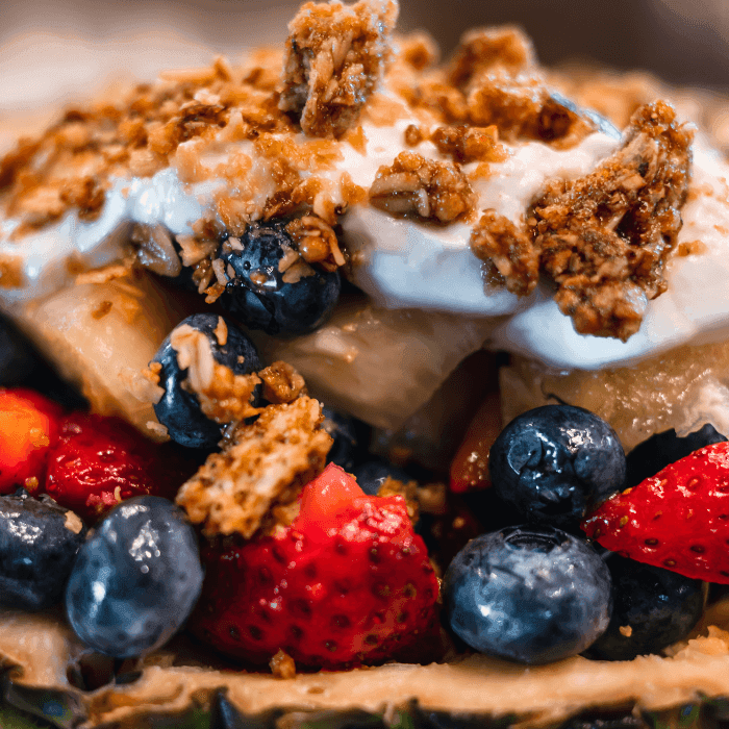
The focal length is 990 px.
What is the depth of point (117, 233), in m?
0.108
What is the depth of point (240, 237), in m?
0.101
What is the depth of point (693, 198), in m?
0.108
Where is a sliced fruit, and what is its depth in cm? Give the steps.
Location: (373, 346)
Endpoints: (265, 360), (483, 342)
Span in pixels = √((483 - 265)² + (360 - 342)²) = 219 px
True span ≈ 2.4 cm
Distance from the camera = focal length · true span / span in pixels = 990 · 2.4 / 219 = 10.8 cm
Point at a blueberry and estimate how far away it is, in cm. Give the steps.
Location: (527, 595)
Endpoints: (444, 591), (608, 599)
Span in pixels = √((608 - 444)² + (599 - 591)²) = 164 px
True span ≈ 1.5 cm
Distance from the camera = focal length · true span / span in pixels = 990 · 1.5 / 164 = 9.1 cm
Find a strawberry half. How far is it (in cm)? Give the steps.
Location: (323, 582)
Endpoints: (192, 622), (425, 551)
Span in pixels = √((425 - 192)² + (622 - 551)²) = 244 px
True span ≈ 2.3 cm
Distance from the camera = focal length · true span / span in pixels = 990 · 2.3 / 244 = 9.3 cm
